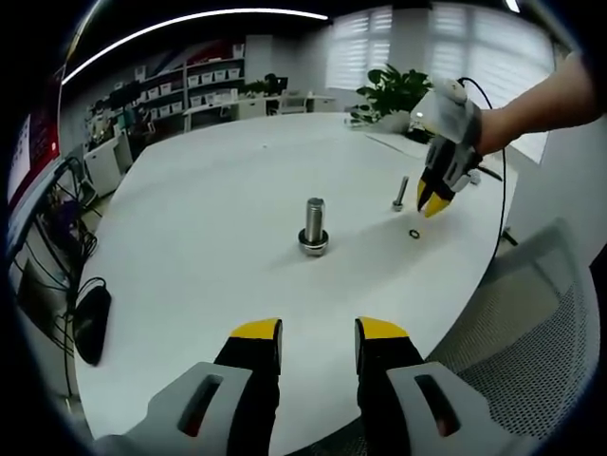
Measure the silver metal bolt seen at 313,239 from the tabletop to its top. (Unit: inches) approximately 2.7in
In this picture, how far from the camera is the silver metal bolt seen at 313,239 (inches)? approximately 9.2in
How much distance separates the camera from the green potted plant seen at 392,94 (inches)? approximately 28.5in
